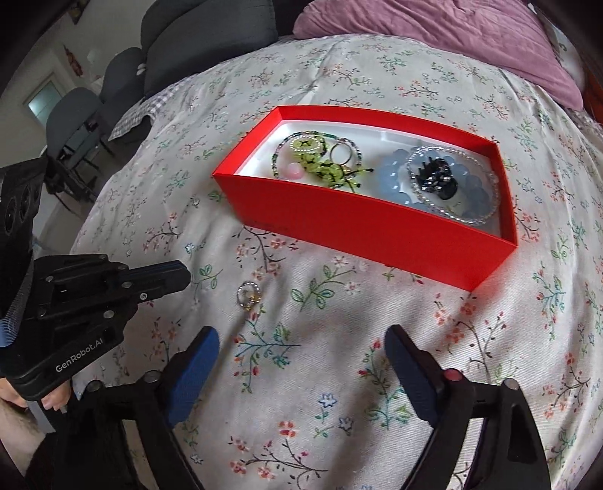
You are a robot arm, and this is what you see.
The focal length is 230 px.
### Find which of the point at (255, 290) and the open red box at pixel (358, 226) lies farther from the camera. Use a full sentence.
Between the open red box at pixel (358, 226) and the point at (255, 290), the one that lies farther from the camera is the point at (255, 290).

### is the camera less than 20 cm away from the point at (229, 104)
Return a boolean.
False

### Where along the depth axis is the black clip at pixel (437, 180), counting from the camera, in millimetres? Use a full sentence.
The camera sees the black clip at pixel (437, 180) at a depth of 112 mm.

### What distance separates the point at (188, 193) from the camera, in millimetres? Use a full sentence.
From the viewpoint of this photo, the point at (188, 193) is 214 mm away.

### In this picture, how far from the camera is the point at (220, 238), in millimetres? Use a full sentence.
From where the picture was taken, the point at (220, 238) is about 181 mm away.

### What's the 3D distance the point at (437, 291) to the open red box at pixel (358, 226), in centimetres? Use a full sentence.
A string stretched from the point at (437, 291) to the open red box at pixel (358, 226) would measure 6.5 cm.

